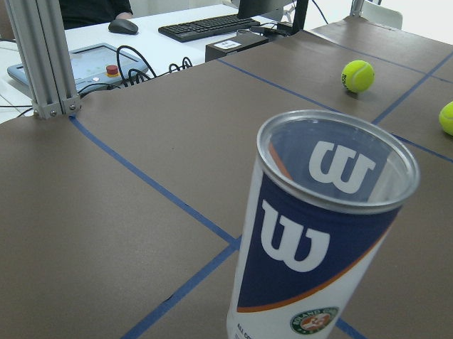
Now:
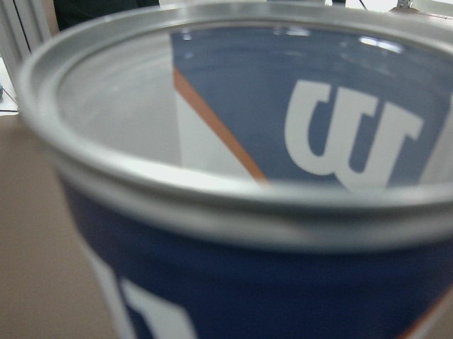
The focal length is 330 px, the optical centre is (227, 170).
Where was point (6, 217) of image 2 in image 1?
[55, 206]
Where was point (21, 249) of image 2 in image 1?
[77, 232]
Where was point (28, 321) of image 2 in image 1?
[100, 282]
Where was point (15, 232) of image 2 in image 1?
[67, 218]
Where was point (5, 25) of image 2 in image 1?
[31, 40]
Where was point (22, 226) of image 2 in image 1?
[71, 213]
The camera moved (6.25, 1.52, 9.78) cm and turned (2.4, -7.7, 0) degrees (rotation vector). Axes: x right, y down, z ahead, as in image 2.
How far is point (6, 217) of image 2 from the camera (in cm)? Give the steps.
In image 1: (55, 206)
Lens distortion: small
With the camera's turn undone = (55, 206) rotated by (-2.4, 7.7, 0) degrees = (107, 218)
Parallax in x = 107 - 6 = 101 px
Pixels from centre = 107 - 227 = -120 px
Depth = (focal length * move right - pixels from centre * move ahead) / parallax = (330 * 6.25 - (-120) * 9.78) / 101 = (2062.5 - (-1173.6)) / 101 = 3236.1 / 101 = 32.0 cm
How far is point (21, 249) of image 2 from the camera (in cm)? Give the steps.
In image 1: (77, 232)
Lens distortion: small
With the camera's turn undone = (77, 232) rotated by (-2.4, 7.7, 0) degrees = (127, 243)
Parallax in x = 127 - 21 = 106 px
Pixels from centre = 127 - 227 = -100 px
Depth = (focal length * move right - pixels from centre * move ahead) / parallax = (330 * 6.25 - (-100) * 9.78) / 106 = (2062.5 - (-978)) / 106 = 3040.5 / 106 = 28.7 cm
